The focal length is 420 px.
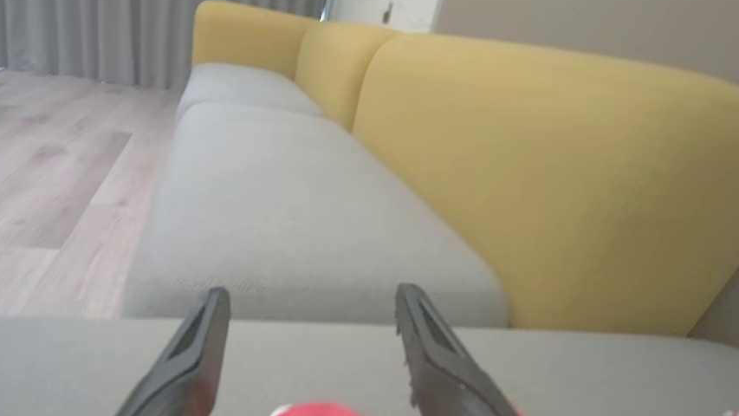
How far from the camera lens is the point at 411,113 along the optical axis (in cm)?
118.6

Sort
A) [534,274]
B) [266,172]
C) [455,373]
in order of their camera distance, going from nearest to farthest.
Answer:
[455,373] < [534,274] < [266,172]

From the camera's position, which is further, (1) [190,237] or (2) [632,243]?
(2) [632,243]

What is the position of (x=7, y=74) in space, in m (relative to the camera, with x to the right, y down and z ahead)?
(-2.491, -0.946, 2.685)

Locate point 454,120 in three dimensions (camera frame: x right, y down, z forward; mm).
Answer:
(181, -186, 988)

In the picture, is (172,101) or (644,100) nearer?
(644,100)

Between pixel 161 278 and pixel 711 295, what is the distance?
0.845 metres

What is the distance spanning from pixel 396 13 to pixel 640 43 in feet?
4.577

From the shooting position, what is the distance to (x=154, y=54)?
3228mm

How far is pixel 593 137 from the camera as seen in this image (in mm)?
660

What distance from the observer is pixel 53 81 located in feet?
9.190

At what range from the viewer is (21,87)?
2.478 metres

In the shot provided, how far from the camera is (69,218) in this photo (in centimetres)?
117.5

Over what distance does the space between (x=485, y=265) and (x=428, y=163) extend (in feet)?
1.282

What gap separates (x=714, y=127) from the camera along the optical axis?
0.594 m

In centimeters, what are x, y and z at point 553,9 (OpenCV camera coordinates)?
(47.5, -51.7, 124.2)

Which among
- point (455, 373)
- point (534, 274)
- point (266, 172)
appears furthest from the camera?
point (266, 172)

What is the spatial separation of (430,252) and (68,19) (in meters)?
3.509

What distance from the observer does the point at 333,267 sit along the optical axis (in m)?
0.581

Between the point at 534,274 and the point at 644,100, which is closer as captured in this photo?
the point at 644,100

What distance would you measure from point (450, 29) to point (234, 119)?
95.4 cm

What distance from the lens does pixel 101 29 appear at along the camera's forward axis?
9.935ft

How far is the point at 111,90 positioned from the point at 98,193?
1919 millimetres
